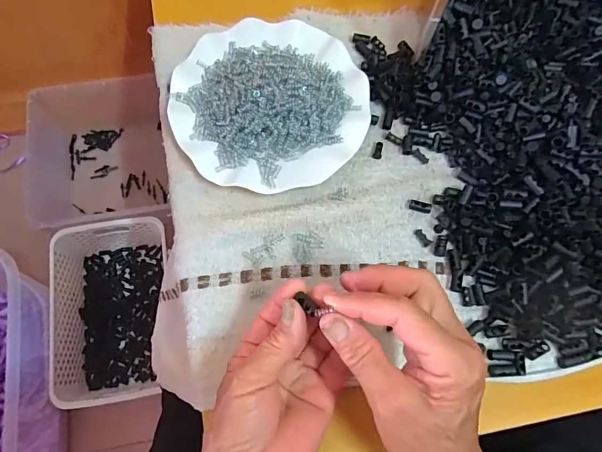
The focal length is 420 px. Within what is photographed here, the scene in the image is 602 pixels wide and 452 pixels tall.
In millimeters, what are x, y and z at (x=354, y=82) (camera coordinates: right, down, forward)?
(51, -139, 404)

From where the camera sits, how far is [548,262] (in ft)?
1.143

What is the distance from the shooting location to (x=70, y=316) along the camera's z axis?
743mm

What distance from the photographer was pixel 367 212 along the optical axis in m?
0.383

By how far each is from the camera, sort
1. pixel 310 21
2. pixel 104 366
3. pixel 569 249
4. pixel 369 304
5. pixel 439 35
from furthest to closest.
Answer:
pixel 104 366 → pixel 310 21 → pixel 439 35 → pixel 569 249 → pixel 369 304

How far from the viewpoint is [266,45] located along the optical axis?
0.416 meters

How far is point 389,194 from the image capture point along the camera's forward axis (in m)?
0.385

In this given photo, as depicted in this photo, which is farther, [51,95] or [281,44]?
[51,95]

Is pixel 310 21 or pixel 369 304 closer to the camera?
pixel 369 304

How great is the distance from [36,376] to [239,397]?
0.631 meters

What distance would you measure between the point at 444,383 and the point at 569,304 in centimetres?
18.3

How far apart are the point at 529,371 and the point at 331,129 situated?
0.847ft

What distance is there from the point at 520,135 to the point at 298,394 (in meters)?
0.289

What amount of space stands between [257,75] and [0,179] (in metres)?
0.795

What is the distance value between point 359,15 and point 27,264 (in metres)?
0.852

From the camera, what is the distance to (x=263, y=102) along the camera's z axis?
36.6cm

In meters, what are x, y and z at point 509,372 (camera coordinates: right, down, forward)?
(0.164, 0.115, 0.345)

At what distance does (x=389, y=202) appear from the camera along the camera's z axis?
0.386m

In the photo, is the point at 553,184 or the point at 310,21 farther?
the point at 310,21

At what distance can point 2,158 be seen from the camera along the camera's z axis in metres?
0.871

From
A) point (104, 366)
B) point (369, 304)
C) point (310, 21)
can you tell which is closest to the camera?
point (369, 304)

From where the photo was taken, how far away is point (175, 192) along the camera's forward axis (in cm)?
37.3

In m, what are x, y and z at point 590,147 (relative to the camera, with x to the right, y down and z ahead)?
(0.238, -0.065, 0.365)
